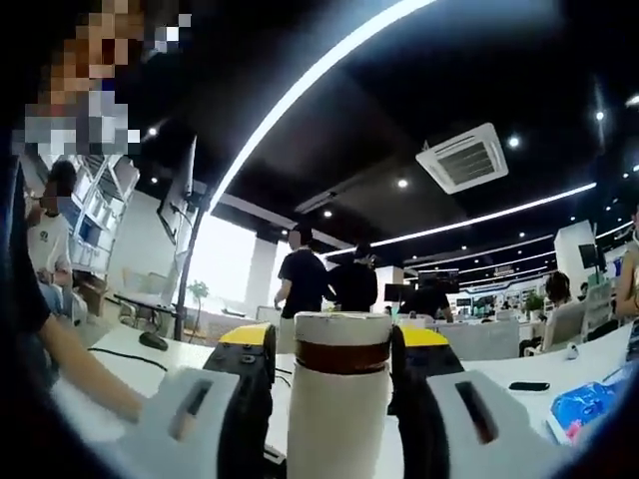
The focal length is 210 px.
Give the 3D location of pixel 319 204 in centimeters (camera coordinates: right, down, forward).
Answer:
(-21.1, -54.8, 399.0)

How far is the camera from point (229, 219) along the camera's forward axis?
4584 mm

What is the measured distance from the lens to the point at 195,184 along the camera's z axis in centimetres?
347.8

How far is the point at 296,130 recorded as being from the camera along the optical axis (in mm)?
2431

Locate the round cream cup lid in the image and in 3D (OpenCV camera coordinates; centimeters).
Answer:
(340, 327), at (0.5, 4.5, 9.2)

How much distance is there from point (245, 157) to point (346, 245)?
12.787 feet

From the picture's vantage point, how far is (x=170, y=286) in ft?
2.128

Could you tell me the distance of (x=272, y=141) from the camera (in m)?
2.624

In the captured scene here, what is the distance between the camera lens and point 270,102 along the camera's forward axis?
6.550 ft

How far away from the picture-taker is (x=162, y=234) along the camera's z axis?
3.284 metres

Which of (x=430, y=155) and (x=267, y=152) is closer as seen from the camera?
(x=430, y=155)

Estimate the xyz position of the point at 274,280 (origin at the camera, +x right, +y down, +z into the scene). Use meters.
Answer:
(-1.386, 1.191, 5.001)

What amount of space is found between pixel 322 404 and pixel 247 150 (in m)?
2.538

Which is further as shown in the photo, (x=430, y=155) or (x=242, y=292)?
(x=242, y=292)

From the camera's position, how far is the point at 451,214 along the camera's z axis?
3669 mm

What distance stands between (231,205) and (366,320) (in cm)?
482.2

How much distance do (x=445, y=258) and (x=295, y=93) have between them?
5870 mm
